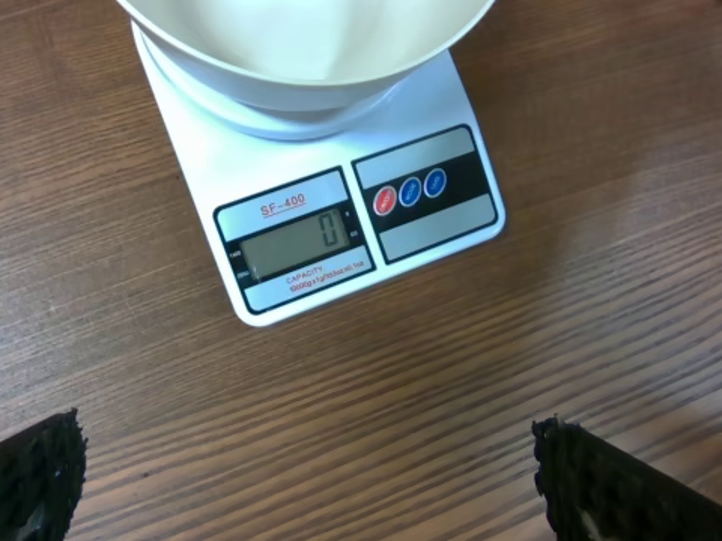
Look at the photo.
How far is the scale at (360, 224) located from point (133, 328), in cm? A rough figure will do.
13
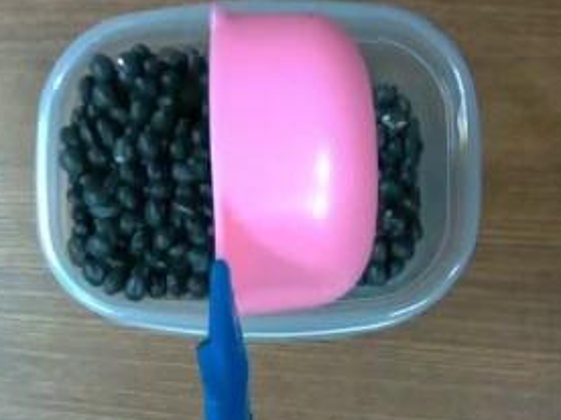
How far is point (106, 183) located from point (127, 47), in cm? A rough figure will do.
5
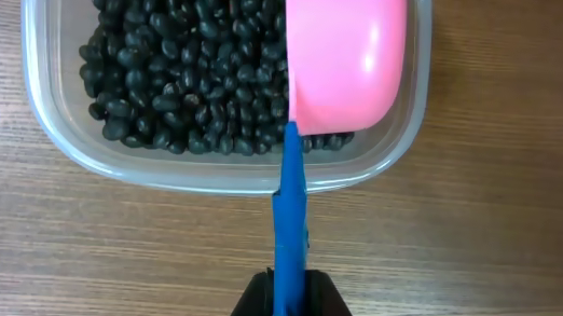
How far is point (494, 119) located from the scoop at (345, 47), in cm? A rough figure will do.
18
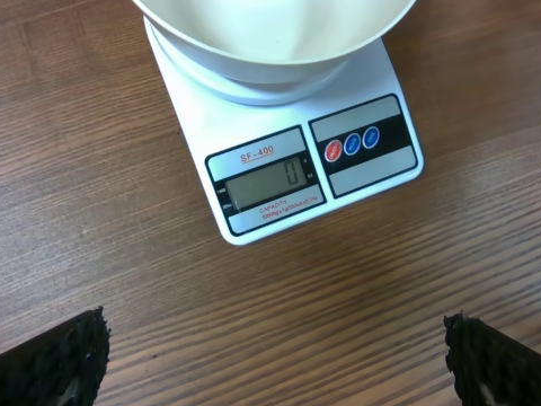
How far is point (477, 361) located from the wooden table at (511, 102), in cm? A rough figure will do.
28
